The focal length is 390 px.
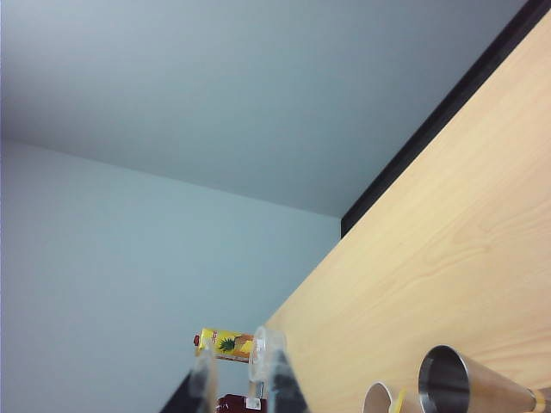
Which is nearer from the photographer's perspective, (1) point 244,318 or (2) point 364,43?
(2) point 364,43

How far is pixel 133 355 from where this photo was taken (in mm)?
2110

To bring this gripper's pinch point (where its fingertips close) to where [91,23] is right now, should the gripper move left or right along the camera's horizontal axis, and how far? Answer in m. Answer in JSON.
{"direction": "left", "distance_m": 0.871}

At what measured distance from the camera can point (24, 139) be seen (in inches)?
99.54

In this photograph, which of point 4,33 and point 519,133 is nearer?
point 519,133

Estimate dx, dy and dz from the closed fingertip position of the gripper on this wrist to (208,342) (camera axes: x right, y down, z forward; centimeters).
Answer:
(-24.1, 44.1, 127.6)

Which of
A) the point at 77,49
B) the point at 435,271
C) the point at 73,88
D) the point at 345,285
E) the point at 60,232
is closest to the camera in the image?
the point at 435,271

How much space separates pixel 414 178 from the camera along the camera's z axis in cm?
67.3

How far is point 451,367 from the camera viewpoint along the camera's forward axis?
0.883ft

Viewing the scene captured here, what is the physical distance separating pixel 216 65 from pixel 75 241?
1.340 meters

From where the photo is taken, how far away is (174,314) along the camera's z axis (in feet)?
7.533

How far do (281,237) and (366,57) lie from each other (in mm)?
1400

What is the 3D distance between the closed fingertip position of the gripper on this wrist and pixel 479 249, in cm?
46.1

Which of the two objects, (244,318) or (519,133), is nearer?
(519,133)

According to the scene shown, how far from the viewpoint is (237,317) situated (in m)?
2.405

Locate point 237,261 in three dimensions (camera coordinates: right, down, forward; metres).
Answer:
(-0.289, 0.379, 2.610)

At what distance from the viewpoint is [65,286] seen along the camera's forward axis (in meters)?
2.196

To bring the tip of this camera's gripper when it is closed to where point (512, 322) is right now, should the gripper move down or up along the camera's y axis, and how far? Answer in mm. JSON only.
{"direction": "down", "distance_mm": 85}

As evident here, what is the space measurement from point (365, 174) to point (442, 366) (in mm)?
2402

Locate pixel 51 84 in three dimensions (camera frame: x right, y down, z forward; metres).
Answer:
(-1.255, -0.660, 2.153)

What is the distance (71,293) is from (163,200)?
2.648 ft

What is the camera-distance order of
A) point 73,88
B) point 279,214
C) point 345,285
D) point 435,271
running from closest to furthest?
point 435,271, point 345,285, point 73,88, point 279,214

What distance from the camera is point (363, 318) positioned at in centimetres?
73.6

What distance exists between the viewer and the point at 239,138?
2395mm

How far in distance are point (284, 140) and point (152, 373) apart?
1.503 m

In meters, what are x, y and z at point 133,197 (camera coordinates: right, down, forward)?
(-0.982, -0.052, 2.632)

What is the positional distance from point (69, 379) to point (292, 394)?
2317 millimetres
